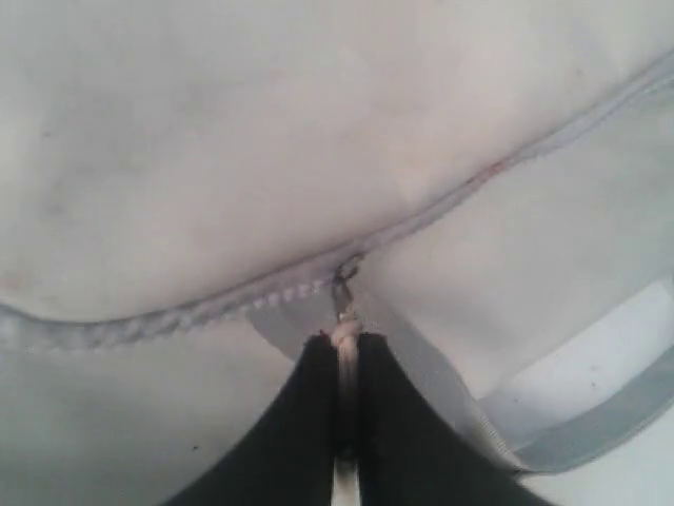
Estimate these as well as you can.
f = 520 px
Depth of the spot at pixel (262, 487) from the viewer? In millimetres, please.
=> 63 millimeters
What's the distance from my viewpoint to the spot at pixel (212, 471)? In millimetres, please.
=> 68 millimeters
Depth comparison between the spot at pixel (666, 336) and the spot at pixel (289, 404): which is farther?
=> The spot at pixel (666, 336)
Q: distance between the spot at pixel (289, 404) and the spot at pixel (370, 456)? In millimetres, please.
=> 15 millimeters
Say the depth of the spot at pixel (385, 410). In millimetres, please.
=> 84 millimeters
Is the spot at pixel (359, 415) in excess of 67 millimeters from the lens?
=> Yep
Estimate the camera's range to the spot at pixel (370, 456). In millimetres, please.
=> 83 millimeters
